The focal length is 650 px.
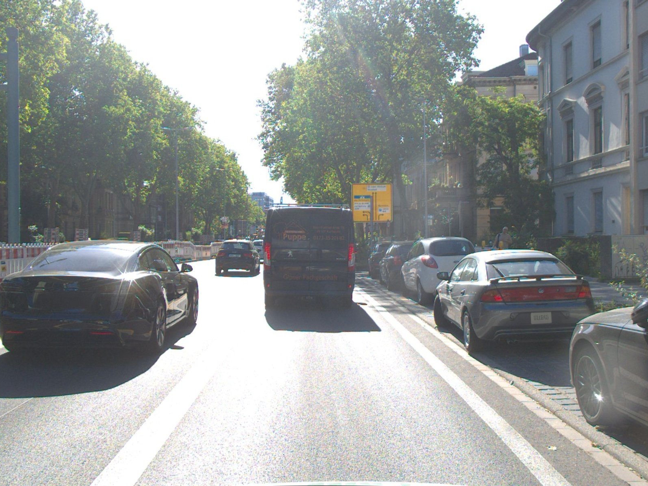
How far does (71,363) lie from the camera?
25.3 feet

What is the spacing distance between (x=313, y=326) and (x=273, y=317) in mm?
1494

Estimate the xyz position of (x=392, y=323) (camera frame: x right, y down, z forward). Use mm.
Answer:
(1272, 1423, 12159)

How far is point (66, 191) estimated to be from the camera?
7208 centimetres

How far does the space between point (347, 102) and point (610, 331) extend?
3069 cm

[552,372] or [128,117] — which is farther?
[128,117]

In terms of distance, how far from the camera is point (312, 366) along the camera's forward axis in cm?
806

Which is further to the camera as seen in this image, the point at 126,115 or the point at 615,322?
the point at 126,115

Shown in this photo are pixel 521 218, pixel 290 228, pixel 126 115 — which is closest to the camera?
pixel 290 228

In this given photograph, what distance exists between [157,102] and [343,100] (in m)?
38.1

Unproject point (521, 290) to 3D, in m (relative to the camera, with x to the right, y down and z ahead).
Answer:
(2.53, 0.58, 8.40)

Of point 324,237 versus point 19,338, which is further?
point 324,237

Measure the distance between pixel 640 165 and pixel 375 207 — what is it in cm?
3035

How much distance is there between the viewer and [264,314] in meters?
13.3

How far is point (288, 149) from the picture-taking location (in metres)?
59.0

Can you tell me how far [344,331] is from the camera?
11.0 meters

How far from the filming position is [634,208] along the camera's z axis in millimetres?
25255

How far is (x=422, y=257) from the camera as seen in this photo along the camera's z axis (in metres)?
15.7

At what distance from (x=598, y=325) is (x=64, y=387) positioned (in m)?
5.21

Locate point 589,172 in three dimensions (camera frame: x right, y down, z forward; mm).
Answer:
(12732, -3199, 31296)

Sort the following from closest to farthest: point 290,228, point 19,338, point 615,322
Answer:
1. point 615,322
2. point 19,338
3. point 290,228

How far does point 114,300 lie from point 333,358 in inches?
112

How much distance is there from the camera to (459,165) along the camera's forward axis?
5700 centimetres
